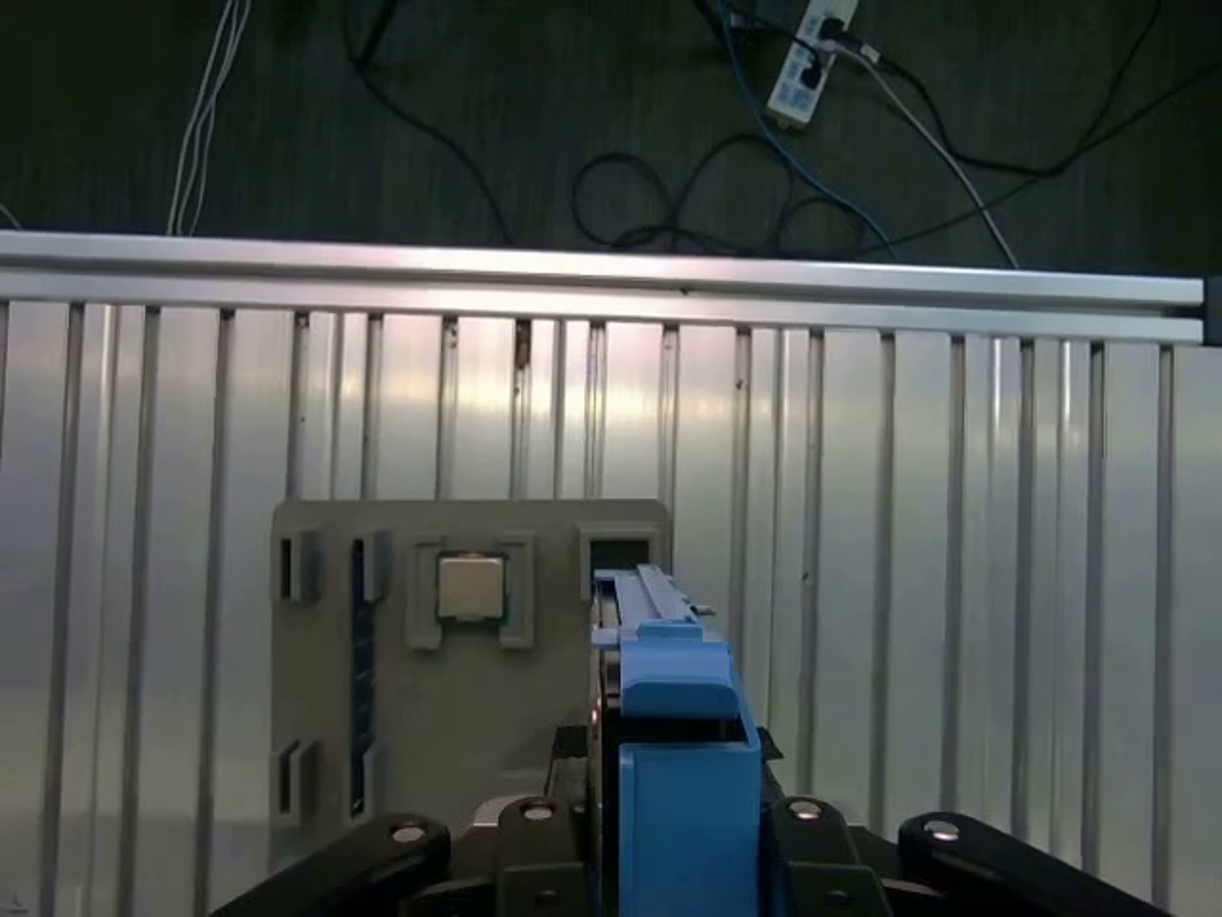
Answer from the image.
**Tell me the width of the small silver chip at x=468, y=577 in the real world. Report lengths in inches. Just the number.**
1.3

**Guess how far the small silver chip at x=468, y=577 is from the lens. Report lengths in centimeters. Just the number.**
38.4

